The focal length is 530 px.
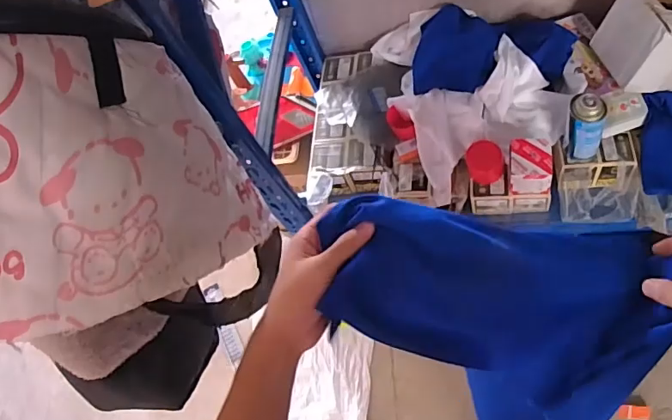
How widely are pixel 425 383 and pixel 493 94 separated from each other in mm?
1057

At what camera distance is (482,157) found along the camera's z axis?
3.004 ft

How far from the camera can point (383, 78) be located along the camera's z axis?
1.047 m

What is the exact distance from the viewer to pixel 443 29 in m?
0.929

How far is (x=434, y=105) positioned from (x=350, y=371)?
40.91 inches

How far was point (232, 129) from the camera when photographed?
0.718m

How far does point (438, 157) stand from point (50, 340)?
0.702 meters

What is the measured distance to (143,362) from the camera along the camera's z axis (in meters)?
0.618

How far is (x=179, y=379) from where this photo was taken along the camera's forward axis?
66.4 centimetres

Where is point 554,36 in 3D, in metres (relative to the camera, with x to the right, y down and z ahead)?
(0.387, -0.340, 0.903)

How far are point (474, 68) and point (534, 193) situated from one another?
0.252 meters

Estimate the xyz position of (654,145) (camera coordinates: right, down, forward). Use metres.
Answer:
(0.571, -0.139, 0.845)

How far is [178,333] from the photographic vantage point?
69.1 cm

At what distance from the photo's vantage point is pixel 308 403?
5.428 ft

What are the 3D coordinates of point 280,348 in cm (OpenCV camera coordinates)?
(-5.3, 12.2, 47.0)

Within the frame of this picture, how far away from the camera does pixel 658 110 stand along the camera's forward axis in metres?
0.857
